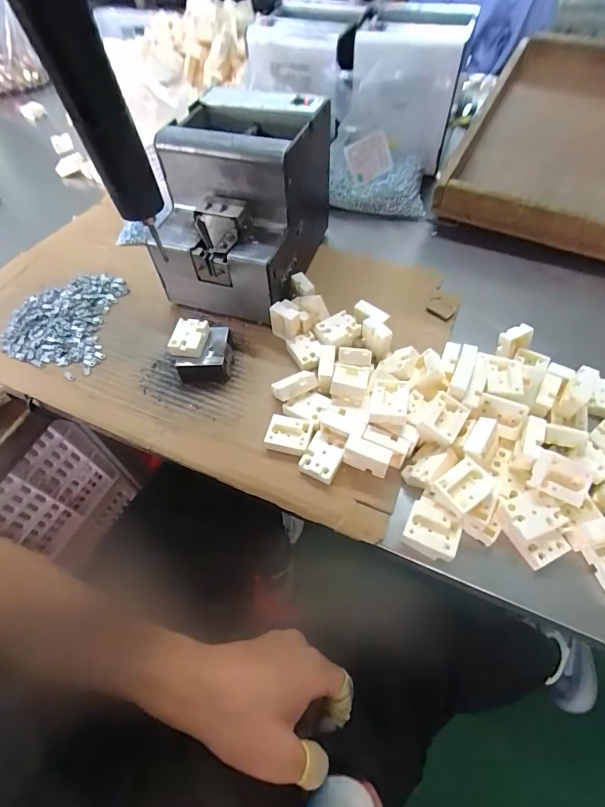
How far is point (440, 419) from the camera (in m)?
0.304
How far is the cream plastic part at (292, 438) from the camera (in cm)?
33.8
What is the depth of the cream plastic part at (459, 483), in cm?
28.6
